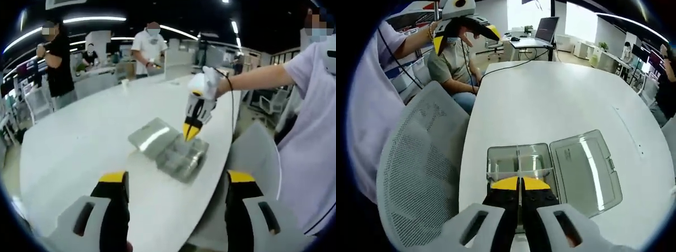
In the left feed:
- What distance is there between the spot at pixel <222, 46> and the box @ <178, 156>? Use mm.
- The distance is about 5829 millimeters.
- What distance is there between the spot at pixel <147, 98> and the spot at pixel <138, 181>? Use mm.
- The distance is about 655 millimeters.
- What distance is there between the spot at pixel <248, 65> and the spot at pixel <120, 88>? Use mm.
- The distance is about 5415 millimeters.
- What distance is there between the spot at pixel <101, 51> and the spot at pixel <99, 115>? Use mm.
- The distance is about 5568 millimeters.
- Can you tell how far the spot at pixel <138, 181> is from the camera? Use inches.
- Looks like 12.7 inches.
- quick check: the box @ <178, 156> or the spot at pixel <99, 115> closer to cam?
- It's the box @ <178, 156>.
